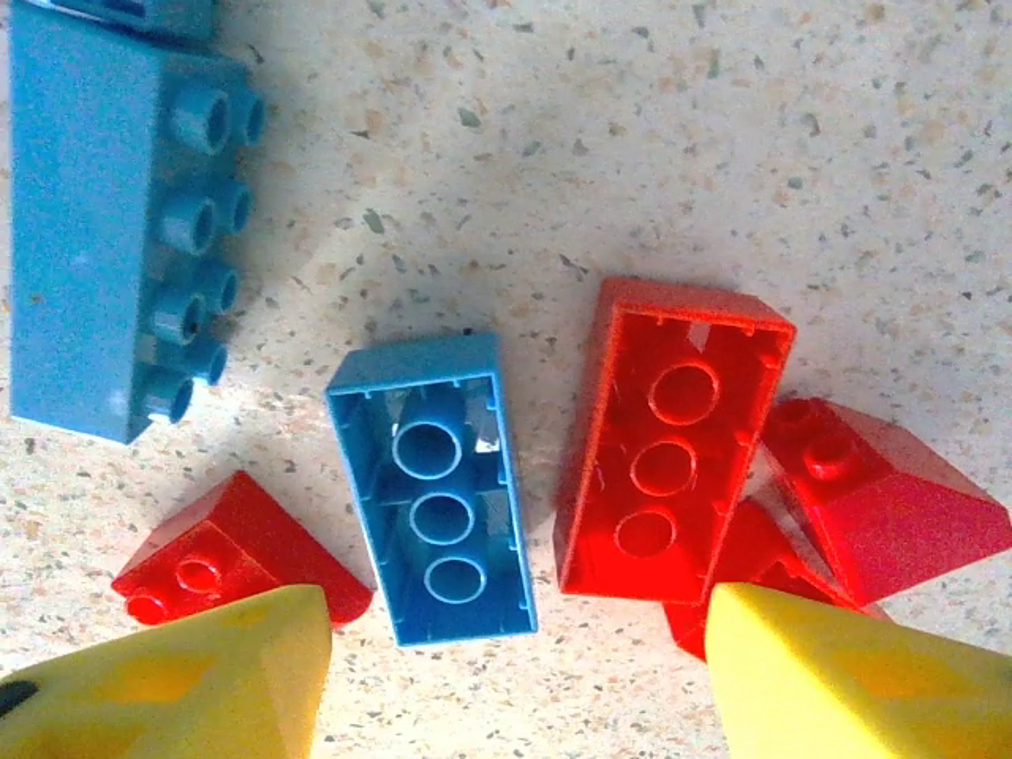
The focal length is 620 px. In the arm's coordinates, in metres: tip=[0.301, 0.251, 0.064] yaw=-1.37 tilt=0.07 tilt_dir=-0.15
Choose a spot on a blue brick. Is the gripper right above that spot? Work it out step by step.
Blue brick: at (416, 407)
Spot straight below the gripper: (512, 500)
Offset right in the picture ~ -0.017 m
Offset up in the picture ~ 0.020 m
Picture right, in the arm's axes = (cos(yaw), sin(yaw)) = (cos(-1.37), sin(-1.37)) = (0.199, -0.980)
Picture up, in the arm's axes = (-sin(yaw), cos(yaw)) = (0.980, 0.199)
Move = offset right * picture right + offset up * picture up = -0.017 * (0.199, -0.980) + 0.020 * (0.980, 0.199) = (0.016, 0.021) m
Goal = tip + move = (0.301, 0.251) + (0.016, 0.021) = (0.317, 0.272) m
Distance to move = sqrt(0.016**2 + 0.021**2) = 0.026 m
Lined up (within 0.02 m)? 0.026 >= 0.02, so no
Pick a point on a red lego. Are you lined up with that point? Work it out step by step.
Red lego: at (233, 546)
Spot straight below the gripper: (512, 500)
Offset right in the picture ~ -0.059 m
Offset up in the picture ~ -0.013 m
Picture right, in the arm's axes = (cos(yaw), sin(yaw)) = (cos(-1.37), sin(-1.37)) = (0.199, -0.980)
Picture up, in the arm's axes = (-sin(yaw), cos(yaw)) = (0.980, 0.199)
Move = offset right * picture right + offset up * picture up = -0.059 * (0.199, -0.980) + (-0.013) * (0.980, 0.199) = (-0.024, 0.055) m
Goal = tip + move = (0.301, 0.251) + (-0.024, 0.055) = (0.277, 0.306) m
Distance to move = sqrt((-0.024)**2 + 0.055**2) = 0.060 m
Lined up (within 0.02 m)? 0.060 >= 0.02, so no
